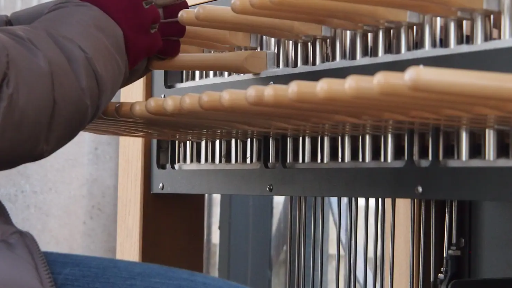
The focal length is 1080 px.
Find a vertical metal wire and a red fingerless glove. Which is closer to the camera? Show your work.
Vertical metal wire: pixel (350, 241), depth ~ 132.9 cm
Red fingerless glove: pixel (142, 8), depth ~ 102.8 cm
Comparison: 102.8 < 132.9
Closer: red fingerless glove
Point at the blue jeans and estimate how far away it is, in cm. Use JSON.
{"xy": [123, 273], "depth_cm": 93.9}
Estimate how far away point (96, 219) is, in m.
1.85
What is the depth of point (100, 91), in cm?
97.4
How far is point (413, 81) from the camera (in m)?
0.77
